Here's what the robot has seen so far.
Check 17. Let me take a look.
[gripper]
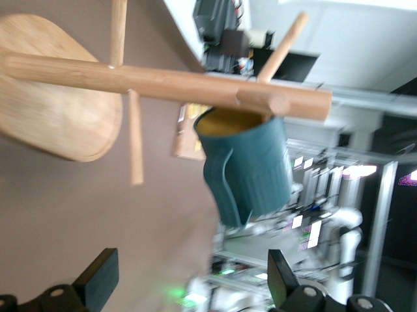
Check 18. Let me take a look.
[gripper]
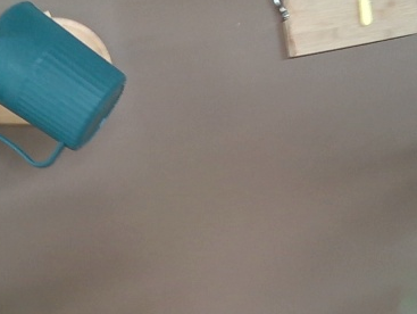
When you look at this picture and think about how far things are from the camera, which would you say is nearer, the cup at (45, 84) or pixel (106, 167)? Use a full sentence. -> The nearer to the camera, of the cup at (45, 84) and pixel (106, 167), is the cup at (45, 84).
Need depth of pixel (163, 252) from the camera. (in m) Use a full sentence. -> The distance between the camera and pixel (163, 252) comes out to 0.673m.
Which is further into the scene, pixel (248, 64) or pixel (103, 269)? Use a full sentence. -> Given pixel (248, 64) and pixel (103, 269), the farther one from the lens is pixel (248, 64).
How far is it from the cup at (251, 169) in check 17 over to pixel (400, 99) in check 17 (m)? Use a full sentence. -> Going straight from the cup at (251, 169) in check 17 to pixel (400, 99) in check 17 covers 0.749m.
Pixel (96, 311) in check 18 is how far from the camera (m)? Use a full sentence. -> The photo places pixel (96, 311) in check 18 at a depth of 0.622m.
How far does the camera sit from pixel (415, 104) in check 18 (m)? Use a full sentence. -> The z-distance from the camera to pixel (415, 104) in check 18 is 0.943m.
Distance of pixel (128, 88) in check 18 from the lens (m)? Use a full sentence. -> The photo places pixel (128, 88) in check 18 at a depth of 0.635m.
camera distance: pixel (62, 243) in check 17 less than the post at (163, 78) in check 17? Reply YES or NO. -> NO
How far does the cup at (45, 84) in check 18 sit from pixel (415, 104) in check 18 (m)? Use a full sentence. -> Pixel (415, 104) in check 18 and the cup at (45, 84) in check 18 sit about 0.824m from each other.
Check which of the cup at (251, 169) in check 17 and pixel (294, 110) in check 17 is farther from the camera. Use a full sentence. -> Checking the cup at (251, 169) in check 17 against pixel (294, 110) in check 17, the farther from the camera turns out to be the cup at (251, 169) in check 17.
